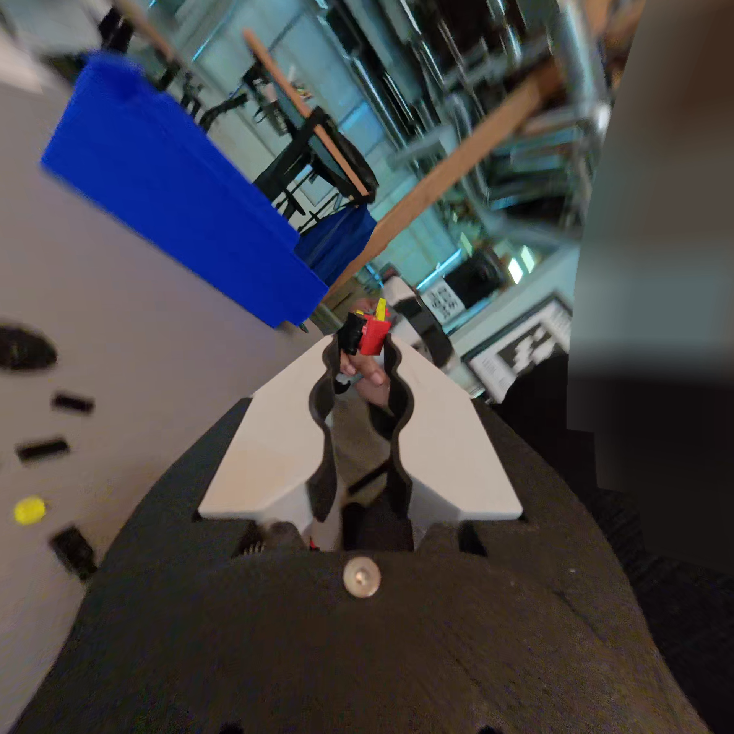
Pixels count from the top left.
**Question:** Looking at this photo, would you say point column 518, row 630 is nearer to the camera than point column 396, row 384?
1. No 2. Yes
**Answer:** 2

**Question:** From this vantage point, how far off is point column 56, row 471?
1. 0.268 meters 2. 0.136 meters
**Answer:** 2

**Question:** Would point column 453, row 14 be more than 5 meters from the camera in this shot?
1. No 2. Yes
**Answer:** 1

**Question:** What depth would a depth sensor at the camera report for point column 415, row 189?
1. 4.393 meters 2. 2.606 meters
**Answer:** 2

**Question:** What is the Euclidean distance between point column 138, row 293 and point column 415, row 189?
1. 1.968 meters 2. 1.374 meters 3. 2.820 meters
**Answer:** 3

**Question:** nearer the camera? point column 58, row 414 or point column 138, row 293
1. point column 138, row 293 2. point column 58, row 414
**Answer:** 2

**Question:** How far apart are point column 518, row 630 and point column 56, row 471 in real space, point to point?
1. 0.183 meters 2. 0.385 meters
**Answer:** 1

